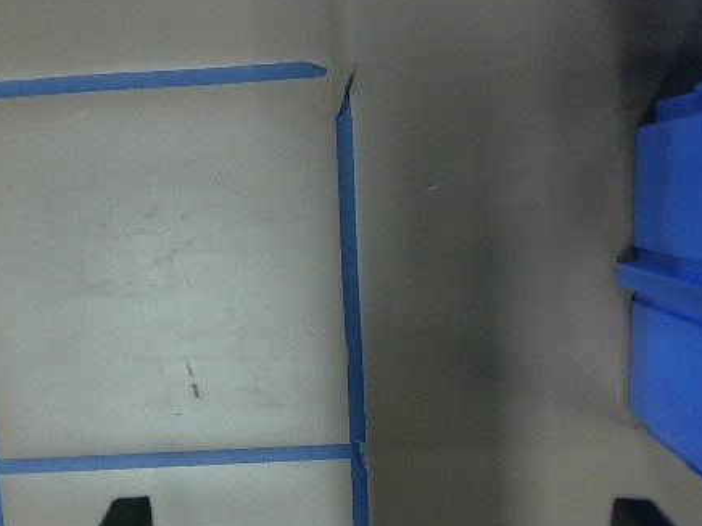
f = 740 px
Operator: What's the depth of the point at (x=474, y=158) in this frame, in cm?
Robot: 45.5
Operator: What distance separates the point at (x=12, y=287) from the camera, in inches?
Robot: 18.0
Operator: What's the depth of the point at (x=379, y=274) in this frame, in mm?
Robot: 462
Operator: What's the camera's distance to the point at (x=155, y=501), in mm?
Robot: 476
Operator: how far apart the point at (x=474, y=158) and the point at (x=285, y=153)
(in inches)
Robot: 4.5
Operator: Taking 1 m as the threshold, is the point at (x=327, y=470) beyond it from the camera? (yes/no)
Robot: no
